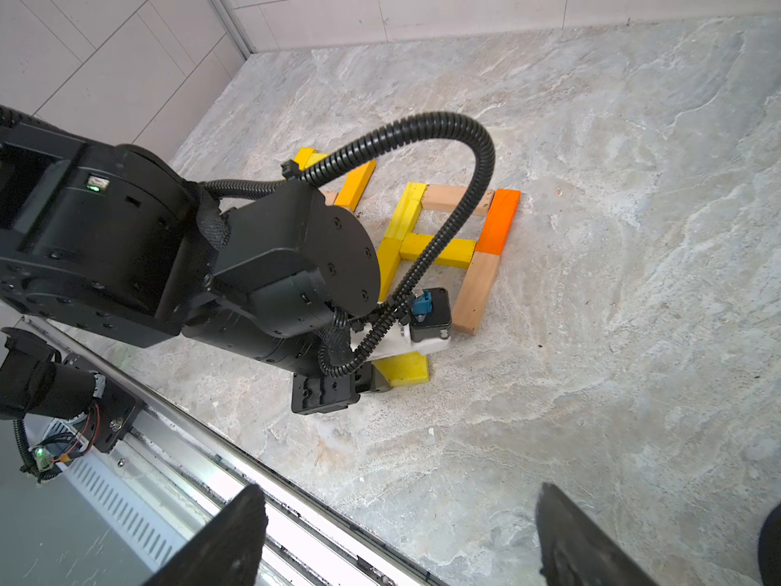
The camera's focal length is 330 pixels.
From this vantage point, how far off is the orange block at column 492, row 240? Somewhere near 37.8 centimetres.
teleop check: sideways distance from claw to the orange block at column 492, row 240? About 10.9 centimetres right, I think.
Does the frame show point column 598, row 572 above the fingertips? No.
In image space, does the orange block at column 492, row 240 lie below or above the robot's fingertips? The orange block at column 492, row 240 appears above the robot's fingertips in the 2D image.
